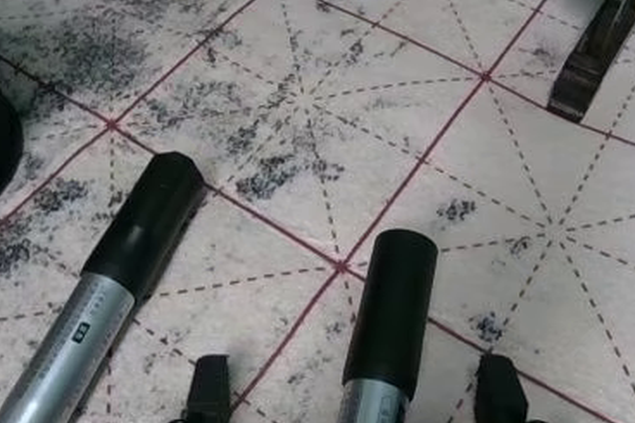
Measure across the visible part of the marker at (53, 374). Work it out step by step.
Real span ~ 1.6 cm
Edge pixels: (31, 361), (84, 393)
Span in the image = sqrt((84 - 31)**2 + (393 - 361)**2) = 62 px
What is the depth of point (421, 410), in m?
0.19
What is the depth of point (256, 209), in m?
0.23
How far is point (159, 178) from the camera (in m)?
0.21
